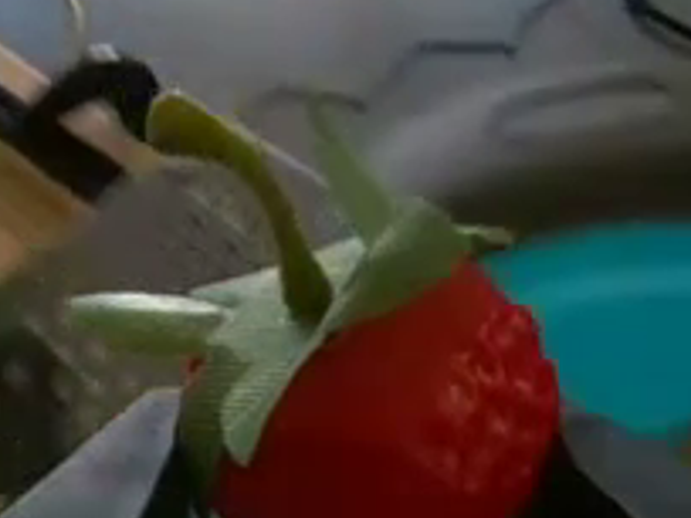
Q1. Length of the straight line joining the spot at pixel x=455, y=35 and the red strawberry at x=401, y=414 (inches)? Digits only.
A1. 72.6

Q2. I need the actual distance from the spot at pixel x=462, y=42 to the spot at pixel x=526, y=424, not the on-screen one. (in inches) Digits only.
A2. 72.0

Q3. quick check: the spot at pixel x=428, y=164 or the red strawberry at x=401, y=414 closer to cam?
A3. red strawberry at x=401, y=414

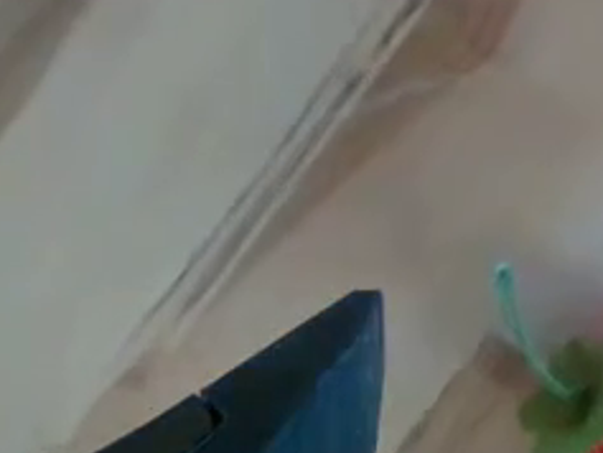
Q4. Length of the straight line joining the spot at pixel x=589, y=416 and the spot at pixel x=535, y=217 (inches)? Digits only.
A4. 1.4

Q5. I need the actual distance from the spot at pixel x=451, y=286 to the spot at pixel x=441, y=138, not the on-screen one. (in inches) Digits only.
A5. 1.0

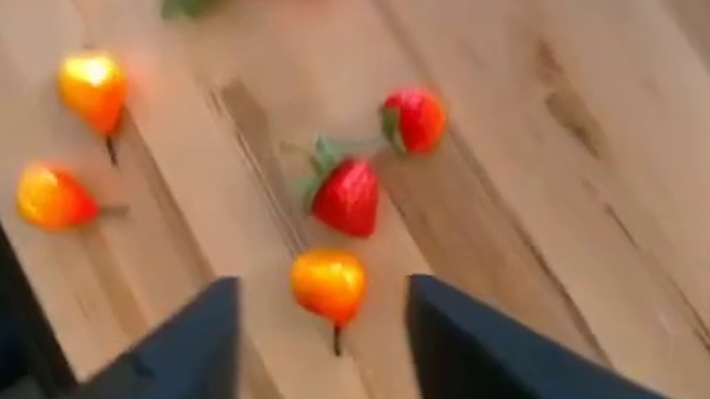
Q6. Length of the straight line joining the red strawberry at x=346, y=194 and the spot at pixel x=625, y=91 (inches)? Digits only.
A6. 4.6

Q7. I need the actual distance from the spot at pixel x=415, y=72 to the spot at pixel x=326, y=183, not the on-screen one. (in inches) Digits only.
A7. 2.5

